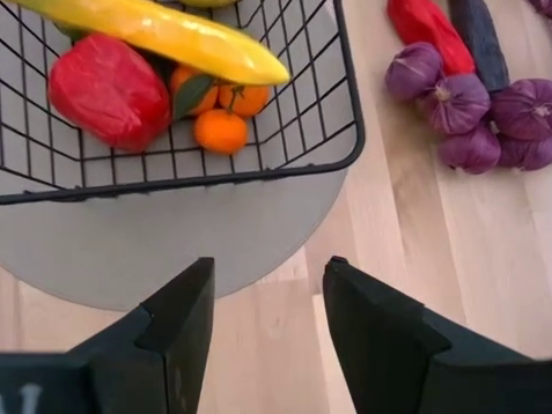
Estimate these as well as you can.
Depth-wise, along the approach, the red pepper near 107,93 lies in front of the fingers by 168 mm.
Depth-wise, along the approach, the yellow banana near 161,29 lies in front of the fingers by 187 mm.
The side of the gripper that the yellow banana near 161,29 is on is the left.
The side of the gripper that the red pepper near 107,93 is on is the left.
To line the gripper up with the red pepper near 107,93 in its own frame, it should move 98 mm left and 39 mm up.
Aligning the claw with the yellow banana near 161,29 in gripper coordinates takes 62 mm left and 80 mm up.
